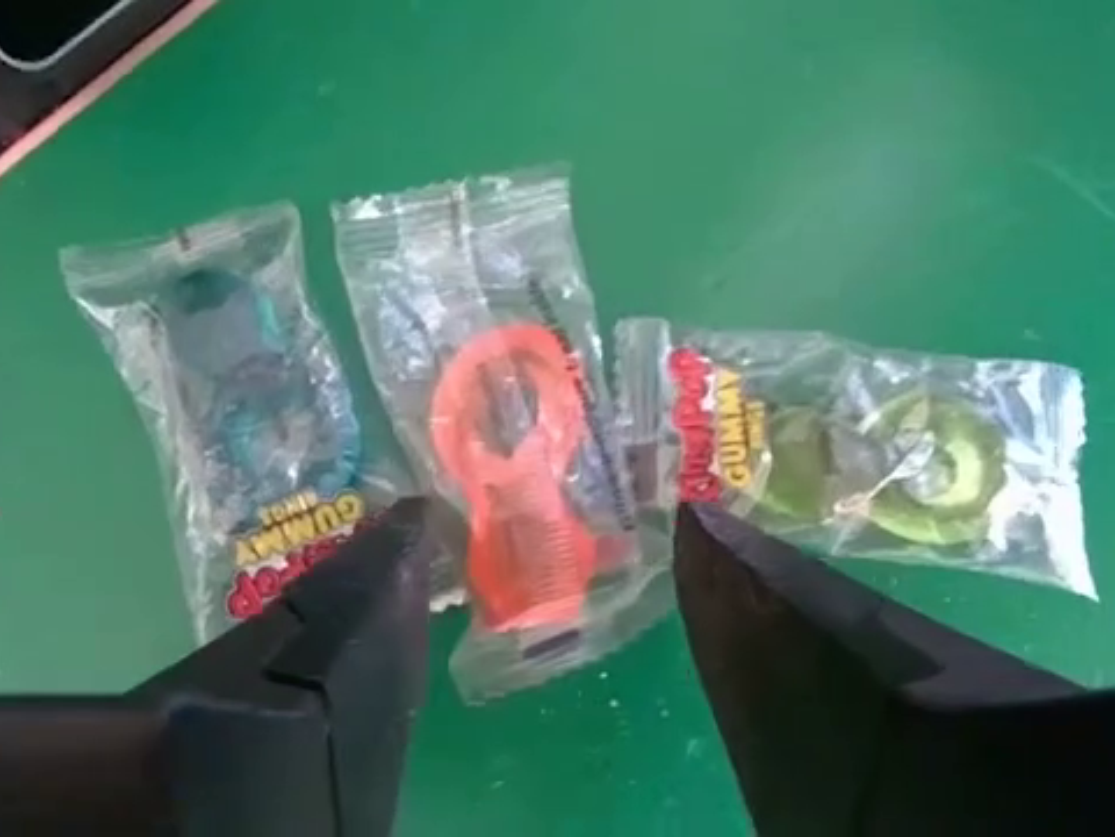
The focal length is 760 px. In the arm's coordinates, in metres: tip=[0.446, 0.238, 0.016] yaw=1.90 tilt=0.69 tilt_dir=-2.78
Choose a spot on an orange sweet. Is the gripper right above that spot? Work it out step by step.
Orange sweet: pixel (516, 454)
Where the gripper would land: (575, 547)
Gap right in the picture ≈ -0.008 m
Gap up in the picture ≈ 0.014 m
Picture right, in the arm's axes = (cos(yaw), sin(yaw)) = (cos(1.90), sin(1.90)) = (-0.323, 0.946)
Picture up, in the arm's axes = (-sin(yaw), cos(yaw)) = (-0.946, -0.323)
Move = gap right × picture right + gap up × picture up = -0.008 × (-0.323, 0.946) + 0.014 × (-0.946, -0.323) = (-0.011, -0.012) m
New position = tip + move = (0.446, 0.238) + (-0.011, -0.012) = (0.435, 0.226) m
Distance to move = √((-0.011)² + (-0.012)²) = 0.016 m
Lined up (within 0.02 m)? 0.016 < 0.02, so yes
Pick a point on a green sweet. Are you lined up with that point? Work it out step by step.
Green sweet: pixel (876, 454)
Where the gripper would land: (575, 547)
Gap right in the picture ≈ 0.050 m
Gap up in the picture ≈ 0.016 m
Picture right, in the arm's axes = (cos(yaw), sin(yaw)) = (cos(1.90), sin(1.90)) = (-0.323, 0.946)
Picture up, in the arm's axes = (-sin(yaw), cos(yaw)) = (-0.946, -0.323)
Move = gap right × picture right + gap up × picture up = 0.050 × (-0.323, 0.946) + 0.016 × (-0.946, -0.323) = (-0.031, 0.042) m
New position = tip + move = (0.446, 0.238) + (-0.031, 0.042) = (0.415, 0.280) m
Distance to move = √((-0.031)² + 0.042²) = 0.052 m
Lined up (within 0.02 m)? 0.052 ≥ 0.02, so no
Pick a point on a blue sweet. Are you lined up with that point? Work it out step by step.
Blue sweet: pixel (252, 431)
Where the gripper would land: (575, 547)
Gap right in the picture ≈ -0.050 m
Gap up in the picture ≈ 0.018 m
Picture right, in the arm's axes = (cos(yaw), sin(yaw)) = (cos(1.90), sin(1.90)) = (-0.323, 0.946)
Picture up, in the arm's axes = (-sin(yaw), cos(yaw)) = (-0.946, -0.323)
Move = gap right × picture right + gap up × picture up = -0.050 × (-0.323, 0.946) + 0.018 × (-0.946, -0.323) = (-0.001, -0.053) m
New position = tip + move = (0.446, 0.238) + (-0.001, -0.053) = (0.445, 0.185) m
Distance to move = √((-0.001)² + (-0.053)²) = 0.053 m
Lined up (within 0.02 m)? 0.053 ≥ 0.02, so no
